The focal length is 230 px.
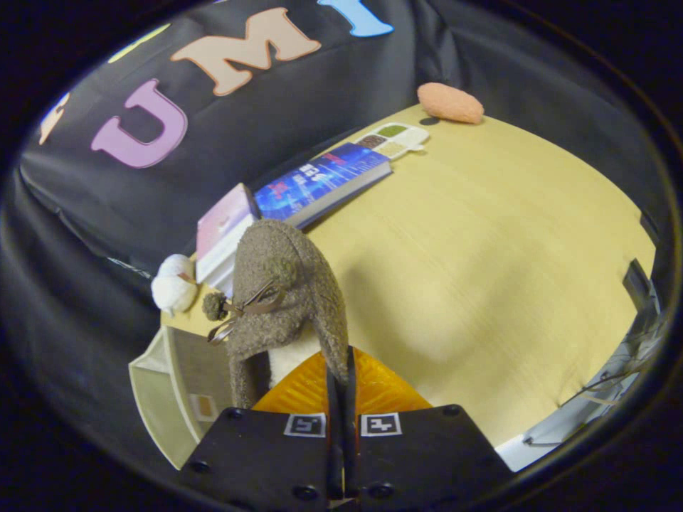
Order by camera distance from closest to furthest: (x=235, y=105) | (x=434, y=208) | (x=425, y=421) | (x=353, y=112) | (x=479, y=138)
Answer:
1. (x=425, y=421)
2. (x=434, y=208)
3. (x=479, y=138)
4. (x=235, y=105)
5. (x=353, y=112)

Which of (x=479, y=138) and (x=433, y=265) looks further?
(x=479, y=138)

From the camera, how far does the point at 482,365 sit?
210 mm

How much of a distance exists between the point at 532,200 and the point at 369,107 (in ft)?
2.211

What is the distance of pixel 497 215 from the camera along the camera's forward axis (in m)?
0.307

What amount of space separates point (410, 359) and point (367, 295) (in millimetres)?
122

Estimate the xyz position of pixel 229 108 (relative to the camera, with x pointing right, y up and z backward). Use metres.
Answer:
(-0.341, 0.520, -0.508)

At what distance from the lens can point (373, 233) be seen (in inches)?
15.26

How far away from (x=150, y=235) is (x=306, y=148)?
68.1 centimetres

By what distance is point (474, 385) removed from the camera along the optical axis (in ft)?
0.657

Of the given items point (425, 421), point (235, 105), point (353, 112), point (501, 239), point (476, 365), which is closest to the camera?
point (425, 421)

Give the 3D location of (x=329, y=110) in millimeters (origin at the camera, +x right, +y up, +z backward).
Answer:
(-44, 569, -646)

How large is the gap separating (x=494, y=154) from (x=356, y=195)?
1.071ft

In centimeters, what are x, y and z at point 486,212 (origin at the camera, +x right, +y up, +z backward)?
(23.2, 8.2, -31.7)

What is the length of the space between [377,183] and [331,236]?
16.1 centimetres

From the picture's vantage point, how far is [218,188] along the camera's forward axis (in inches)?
27.43

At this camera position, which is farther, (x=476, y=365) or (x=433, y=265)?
(x=433, y=265)

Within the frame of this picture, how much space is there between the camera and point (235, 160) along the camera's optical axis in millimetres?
655

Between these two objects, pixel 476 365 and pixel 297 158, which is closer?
pixel 476 365

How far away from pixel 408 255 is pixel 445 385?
0.216 meters

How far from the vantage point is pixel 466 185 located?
1.191ft

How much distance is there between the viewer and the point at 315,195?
416 millimetres

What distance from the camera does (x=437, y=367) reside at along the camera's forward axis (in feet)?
0.772
